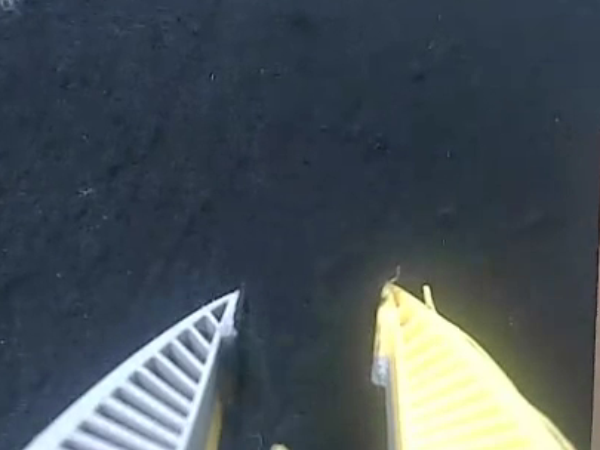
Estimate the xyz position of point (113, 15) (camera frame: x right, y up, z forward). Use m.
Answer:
(-0.078, 0.088, 0.289)

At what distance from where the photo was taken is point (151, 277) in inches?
8.41

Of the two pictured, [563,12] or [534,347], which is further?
[563,12]

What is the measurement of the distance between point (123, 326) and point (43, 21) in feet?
0.497

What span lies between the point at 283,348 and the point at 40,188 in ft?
0.334

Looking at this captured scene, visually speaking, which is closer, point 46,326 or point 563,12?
point 46,326

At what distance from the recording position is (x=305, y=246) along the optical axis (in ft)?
0.729

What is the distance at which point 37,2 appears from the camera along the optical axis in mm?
294

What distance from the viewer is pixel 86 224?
22.5 cm

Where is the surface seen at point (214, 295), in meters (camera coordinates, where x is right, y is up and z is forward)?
(-0.027, -0.022, 0.210)

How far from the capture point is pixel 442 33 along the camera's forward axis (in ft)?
0.949

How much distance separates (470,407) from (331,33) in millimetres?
216

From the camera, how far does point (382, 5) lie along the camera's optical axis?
0.300 m

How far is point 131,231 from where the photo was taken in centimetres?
22.4

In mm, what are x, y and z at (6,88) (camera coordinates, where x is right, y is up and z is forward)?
(-111, 52, 262)

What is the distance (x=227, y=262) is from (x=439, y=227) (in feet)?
0.240

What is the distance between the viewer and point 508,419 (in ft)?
0.317

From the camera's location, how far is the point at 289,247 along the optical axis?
0.222 m

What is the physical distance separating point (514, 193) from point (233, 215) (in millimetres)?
101

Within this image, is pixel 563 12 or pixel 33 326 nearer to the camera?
pixel 33 326
